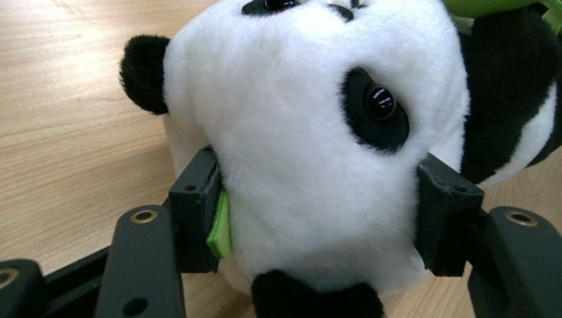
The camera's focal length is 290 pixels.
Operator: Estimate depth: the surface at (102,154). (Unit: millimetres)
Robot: Approx. 145 millimetres
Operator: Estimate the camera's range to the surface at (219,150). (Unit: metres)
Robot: Approx. 0.091 metres
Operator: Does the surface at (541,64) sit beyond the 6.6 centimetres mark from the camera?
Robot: Yep
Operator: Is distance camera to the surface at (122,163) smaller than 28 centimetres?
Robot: Yep
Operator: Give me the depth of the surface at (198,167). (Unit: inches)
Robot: Approx. 3.4 inches
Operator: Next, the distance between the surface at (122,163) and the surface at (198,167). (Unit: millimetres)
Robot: Approx. 83 millimetres
